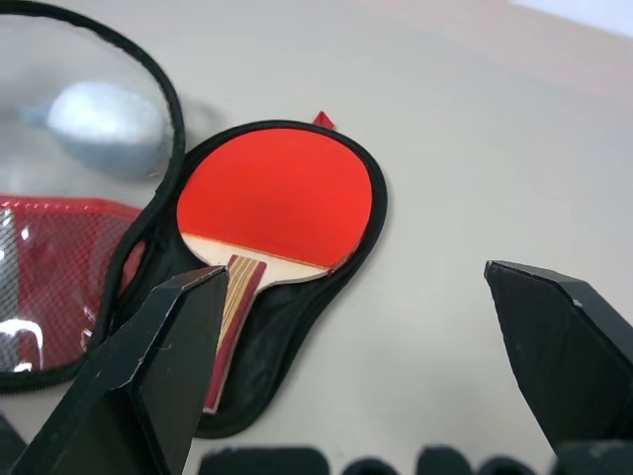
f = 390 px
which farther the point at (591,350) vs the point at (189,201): the point at (189,201)
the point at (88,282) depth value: 24.2 centimetres
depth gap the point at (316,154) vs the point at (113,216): 5.6 centimetres
